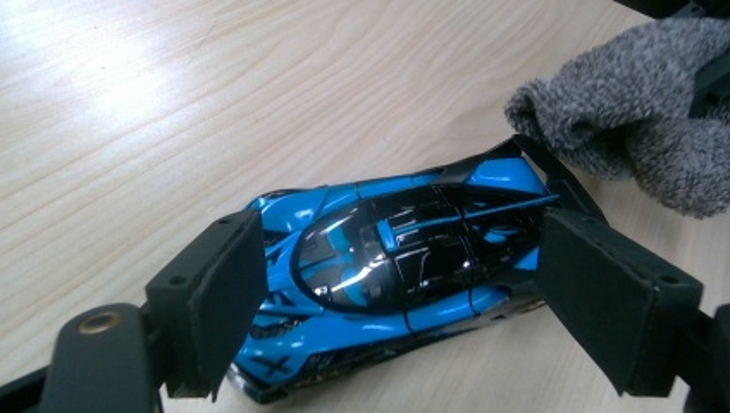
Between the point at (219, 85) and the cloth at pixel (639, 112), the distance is 197 mm.
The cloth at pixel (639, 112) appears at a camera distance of 142 mm.
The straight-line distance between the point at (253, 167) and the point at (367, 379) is 106 mm.
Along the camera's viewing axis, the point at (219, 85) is 204 mm out.
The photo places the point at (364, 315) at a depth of 121 mm.
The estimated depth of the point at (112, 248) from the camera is 145 mm.
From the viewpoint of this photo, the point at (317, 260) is 128 mm away.
